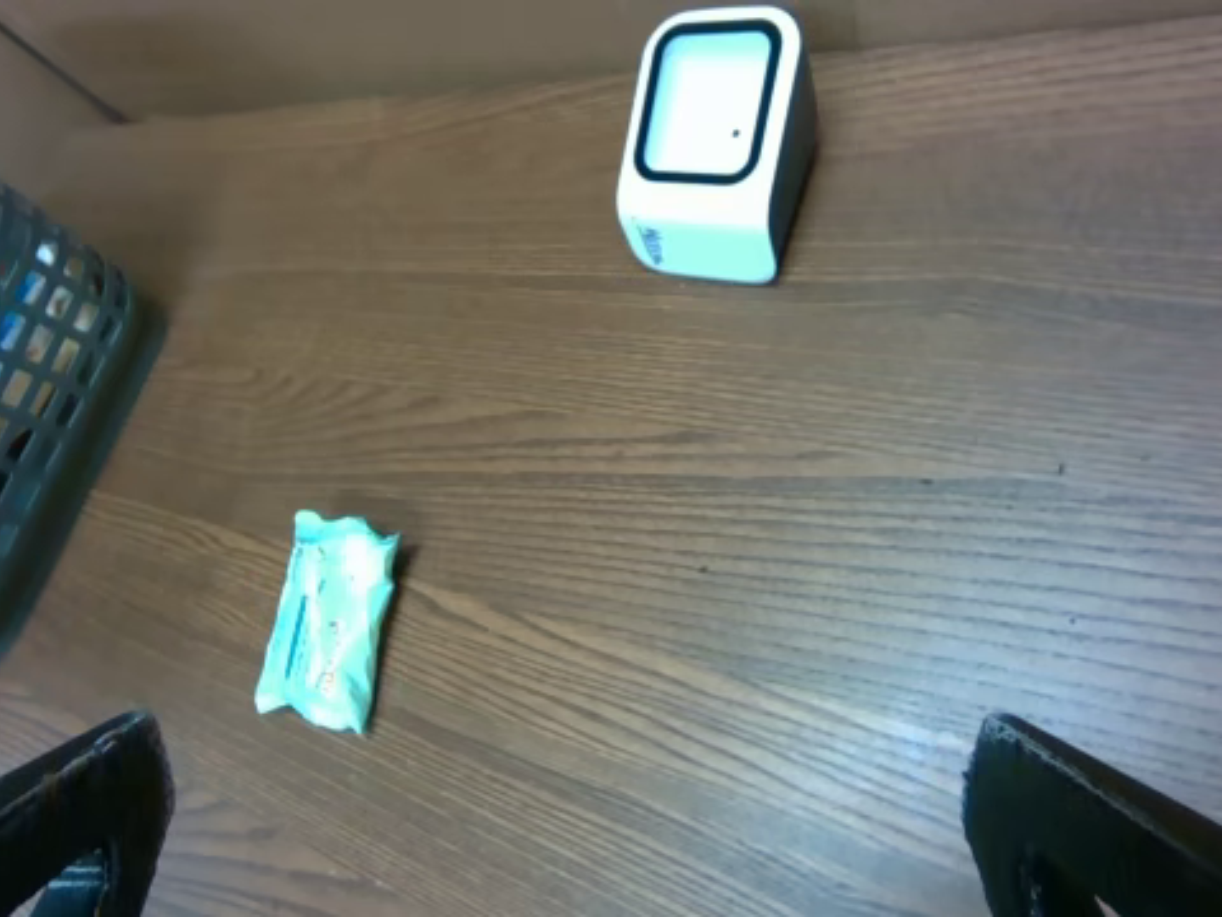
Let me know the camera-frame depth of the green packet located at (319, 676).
48.6 centimetres

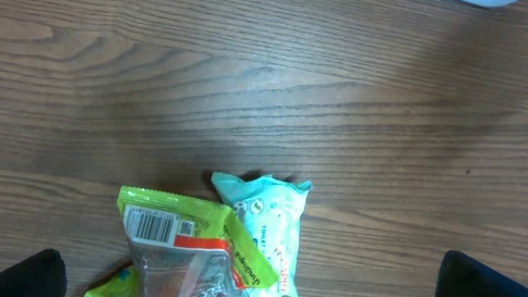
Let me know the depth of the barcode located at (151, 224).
24.5 centimetres

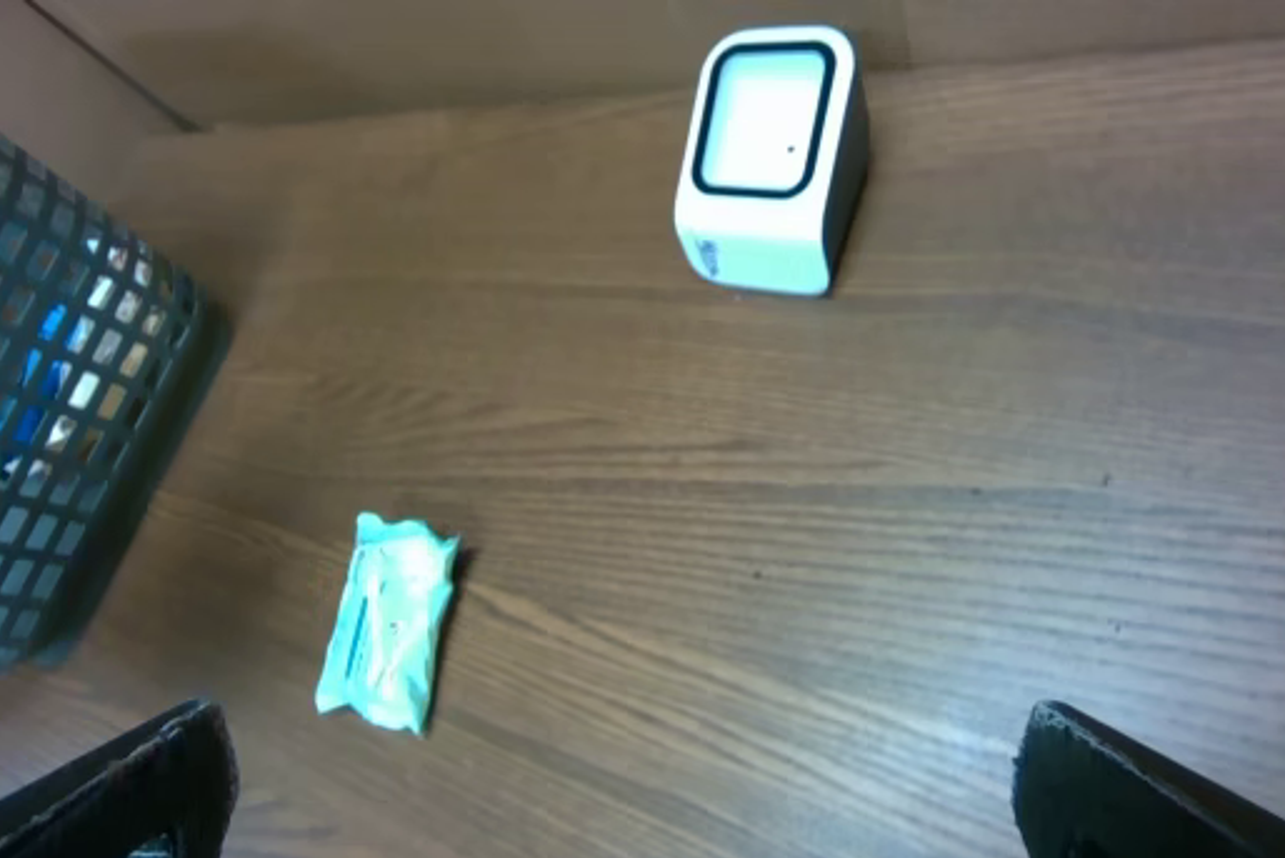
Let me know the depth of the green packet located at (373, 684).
48.8 centimetres

